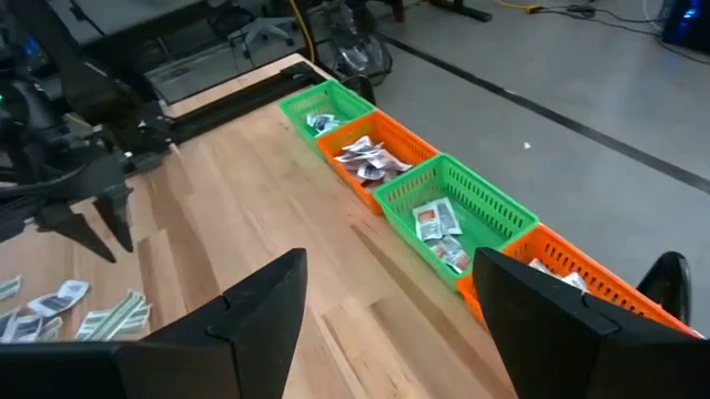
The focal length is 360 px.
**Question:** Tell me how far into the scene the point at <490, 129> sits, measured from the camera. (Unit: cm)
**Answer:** 190.3 centimeters

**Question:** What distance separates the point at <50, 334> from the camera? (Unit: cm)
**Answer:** 43.3 centimeters

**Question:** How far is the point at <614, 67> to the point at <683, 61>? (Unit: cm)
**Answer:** 34.5 centimeters

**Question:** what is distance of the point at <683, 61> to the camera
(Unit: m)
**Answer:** 2.028 meters

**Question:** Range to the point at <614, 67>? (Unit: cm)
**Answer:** 211.7 centimeters

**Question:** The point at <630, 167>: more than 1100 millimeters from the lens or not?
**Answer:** yes

